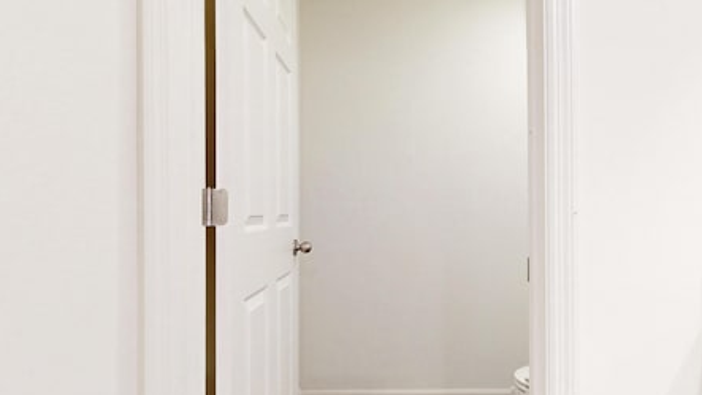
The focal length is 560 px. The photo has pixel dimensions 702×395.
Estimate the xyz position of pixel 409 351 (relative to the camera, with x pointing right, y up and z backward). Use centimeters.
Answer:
(31, -81, -292)

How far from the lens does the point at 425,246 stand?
2.92m

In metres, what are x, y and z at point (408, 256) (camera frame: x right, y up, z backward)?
(0.30, -0.31, -2.93)

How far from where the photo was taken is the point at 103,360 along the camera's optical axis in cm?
88

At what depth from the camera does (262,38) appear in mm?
1659

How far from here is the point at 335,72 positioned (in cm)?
299

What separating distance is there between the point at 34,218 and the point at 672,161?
1.06 m

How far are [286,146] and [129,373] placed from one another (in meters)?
1.12

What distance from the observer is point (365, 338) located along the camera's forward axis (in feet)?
9.66

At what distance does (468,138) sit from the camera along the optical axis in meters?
2.91

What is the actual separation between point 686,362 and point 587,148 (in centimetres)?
46

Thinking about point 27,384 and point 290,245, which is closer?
point 27,384

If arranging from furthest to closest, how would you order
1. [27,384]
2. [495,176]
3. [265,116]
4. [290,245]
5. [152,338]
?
[495,176]
[290,245]
[265,116]
[152,338]
[27,384]

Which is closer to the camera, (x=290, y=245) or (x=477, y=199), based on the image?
(x=290, y=245)

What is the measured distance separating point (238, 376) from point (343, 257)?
158 cm

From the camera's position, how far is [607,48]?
1.06 m

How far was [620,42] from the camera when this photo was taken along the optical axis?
1055 millimetres

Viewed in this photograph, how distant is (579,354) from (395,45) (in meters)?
2.22

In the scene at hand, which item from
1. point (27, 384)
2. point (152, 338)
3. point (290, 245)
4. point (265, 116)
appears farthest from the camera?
point (290, 245)

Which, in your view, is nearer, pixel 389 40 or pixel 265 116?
pixel 265 116

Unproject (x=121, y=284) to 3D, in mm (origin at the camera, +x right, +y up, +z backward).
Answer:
(-364, -140, -937)

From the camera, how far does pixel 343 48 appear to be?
2994 millimetres

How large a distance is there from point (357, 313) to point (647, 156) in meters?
2.09
